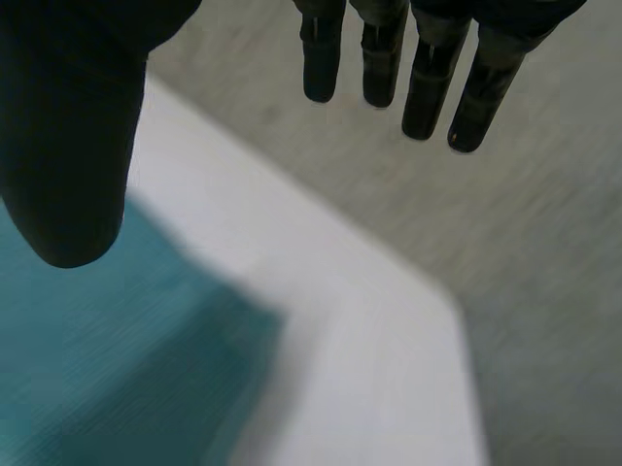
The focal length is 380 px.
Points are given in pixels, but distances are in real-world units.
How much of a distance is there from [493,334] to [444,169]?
1.012 feet

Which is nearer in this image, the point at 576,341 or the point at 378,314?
the point at 378,314

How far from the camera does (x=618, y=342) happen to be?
615mm

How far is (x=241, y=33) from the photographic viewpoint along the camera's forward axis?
602 mm

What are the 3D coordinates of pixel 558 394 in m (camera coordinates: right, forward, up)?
(0.446, 0.675, -0.294)

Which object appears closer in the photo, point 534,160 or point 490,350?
point 534,160

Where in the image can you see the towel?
(108,360)

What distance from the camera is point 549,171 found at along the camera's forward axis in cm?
55.6

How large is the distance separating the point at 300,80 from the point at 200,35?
0.183 metres

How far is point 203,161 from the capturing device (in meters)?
0.539

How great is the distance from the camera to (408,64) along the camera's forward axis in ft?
1.820

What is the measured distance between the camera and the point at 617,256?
0.572m

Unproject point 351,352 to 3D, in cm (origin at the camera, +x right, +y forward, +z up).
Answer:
(4.4, 38.5, -12.4)

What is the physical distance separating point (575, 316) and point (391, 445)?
0.476 metres

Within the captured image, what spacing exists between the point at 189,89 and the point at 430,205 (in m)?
0.451

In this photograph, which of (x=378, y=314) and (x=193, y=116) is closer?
(x=378, y=314)

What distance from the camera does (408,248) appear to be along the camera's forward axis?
65.2 centimetres

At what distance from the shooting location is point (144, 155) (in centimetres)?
46.6
